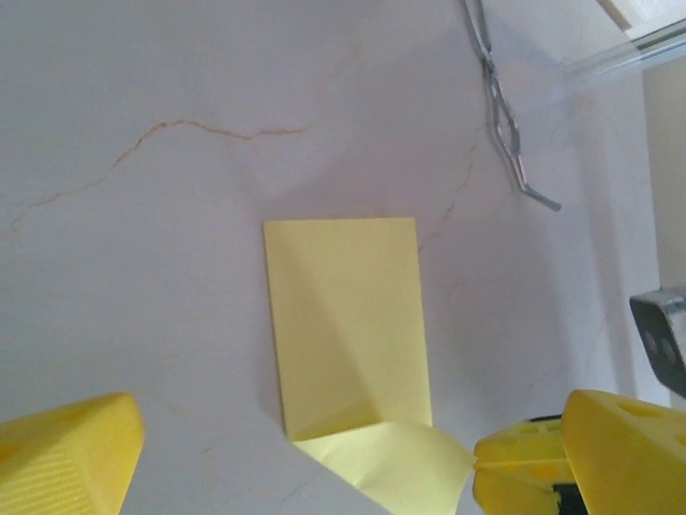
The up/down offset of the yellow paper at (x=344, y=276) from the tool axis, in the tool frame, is 3 cm down.
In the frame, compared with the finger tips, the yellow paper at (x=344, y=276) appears higher.
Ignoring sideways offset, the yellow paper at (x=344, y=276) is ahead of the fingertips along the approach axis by 12 cm.
